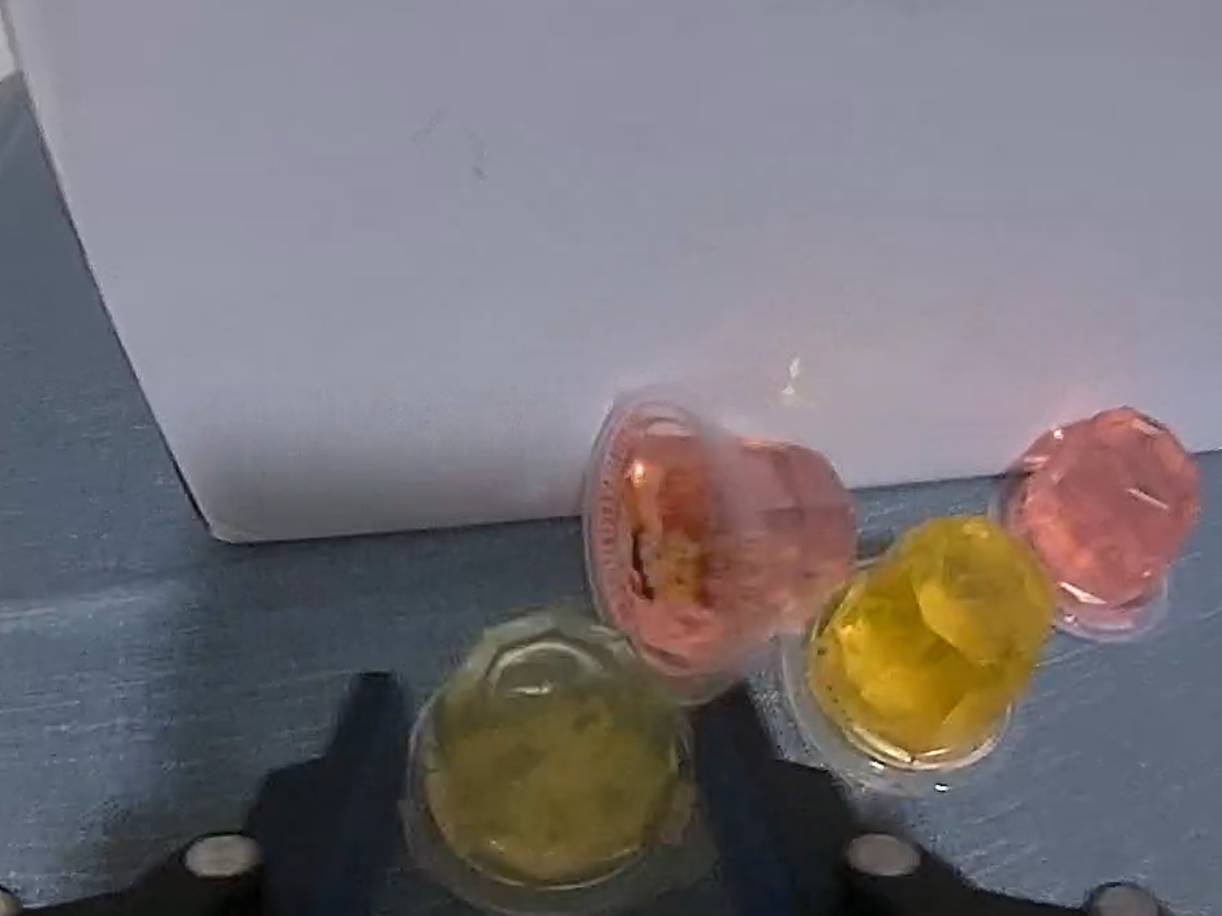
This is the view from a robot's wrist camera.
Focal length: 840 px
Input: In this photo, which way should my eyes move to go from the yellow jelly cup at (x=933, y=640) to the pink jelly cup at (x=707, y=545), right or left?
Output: left
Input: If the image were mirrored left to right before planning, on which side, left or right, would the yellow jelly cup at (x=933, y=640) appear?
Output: left
